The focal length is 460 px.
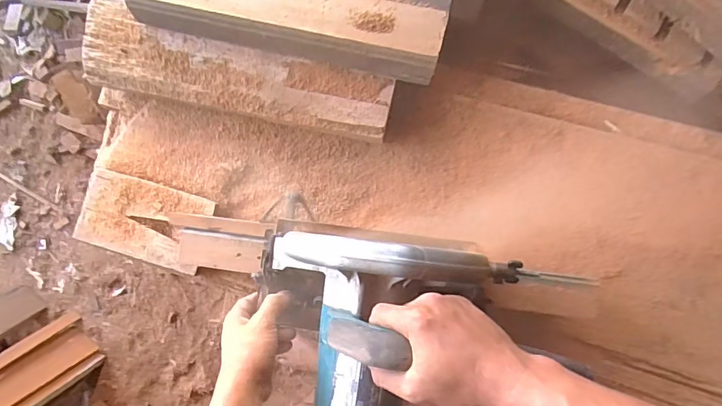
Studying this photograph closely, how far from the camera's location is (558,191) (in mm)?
681

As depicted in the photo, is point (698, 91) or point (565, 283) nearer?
point (565, 283)

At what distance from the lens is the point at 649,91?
742mm

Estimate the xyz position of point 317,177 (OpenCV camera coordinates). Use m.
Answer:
(-0.068, -0.036, 0.686)

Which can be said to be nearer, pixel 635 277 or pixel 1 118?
pixel 635 277

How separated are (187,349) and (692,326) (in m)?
1.094

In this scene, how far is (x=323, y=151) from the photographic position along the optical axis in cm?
68.9

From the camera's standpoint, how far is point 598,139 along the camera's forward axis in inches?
27.58

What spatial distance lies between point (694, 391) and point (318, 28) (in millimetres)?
678

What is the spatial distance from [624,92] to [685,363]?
0.381 meters

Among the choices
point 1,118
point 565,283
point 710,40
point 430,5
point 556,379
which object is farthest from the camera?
point 1,118

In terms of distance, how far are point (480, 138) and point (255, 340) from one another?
430mm

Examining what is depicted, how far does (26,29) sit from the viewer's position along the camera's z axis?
1.245 meters

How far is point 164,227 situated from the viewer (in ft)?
2.185

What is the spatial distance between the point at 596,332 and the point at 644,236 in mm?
142

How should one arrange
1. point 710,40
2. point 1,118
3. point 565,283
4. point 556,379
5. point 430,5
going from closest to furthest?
point 556,379
point 565,283
point 430,5
point 710,40
point 1,118

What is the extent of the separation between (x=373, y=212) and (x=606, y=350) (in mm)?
362

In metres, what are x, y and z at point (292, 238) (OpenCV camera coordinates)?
(-0.077, 0.040, 0.497)

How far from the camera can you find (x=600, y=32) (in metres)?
0.713

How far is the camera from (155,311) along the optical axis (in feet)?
4.104

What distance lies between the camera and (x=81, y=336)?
122.3cm

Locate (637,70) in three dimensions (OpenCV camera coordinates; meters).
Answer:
(0.376, -0.181, 0.722)

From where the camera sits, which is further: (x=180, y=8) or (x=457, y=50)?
(x=457, y=50)
